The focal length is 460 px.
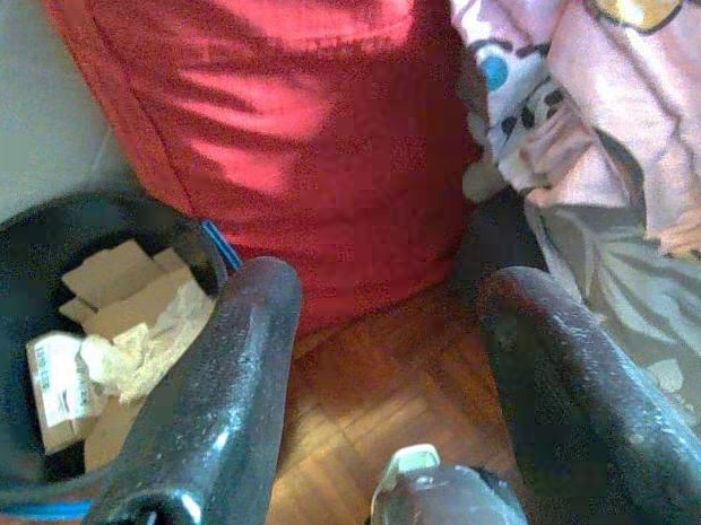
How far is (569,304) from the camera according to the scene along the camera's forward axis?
78 mm

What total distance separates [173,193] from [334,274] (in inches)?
8.63

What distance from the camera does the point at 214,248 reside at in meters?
0.442

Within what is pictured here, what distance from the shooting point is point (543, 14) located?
339 millimetres

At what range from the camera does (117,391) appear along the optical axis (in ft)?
1.660

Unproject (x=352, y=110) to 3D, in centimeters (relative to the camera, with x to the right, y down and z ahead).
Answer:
(0.1, -13.6, 40.6)

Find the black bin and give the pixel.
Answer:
(61, 228)

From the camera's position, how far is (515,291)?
0.088m

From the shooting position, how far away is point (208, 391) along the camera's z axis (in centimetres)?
5.9

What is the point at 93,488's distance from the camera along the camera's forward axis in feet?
1.184

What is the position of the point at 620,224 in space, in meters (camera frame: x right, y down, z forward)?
(0.218, -0.031, 0.364)

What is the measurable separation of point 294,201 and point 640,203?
11.71 inches

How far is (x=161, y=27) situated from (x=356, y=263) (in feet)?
1.136

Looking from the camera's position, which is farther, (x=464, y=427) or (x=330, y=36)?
(x=464, y=427)

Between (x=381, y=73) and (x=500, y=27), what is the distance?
0.101m

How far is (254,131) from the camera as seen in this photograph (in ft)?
1.237

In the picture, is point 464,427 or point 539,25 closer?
point 539,25

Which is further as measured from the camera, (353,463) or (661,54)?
(353,463)
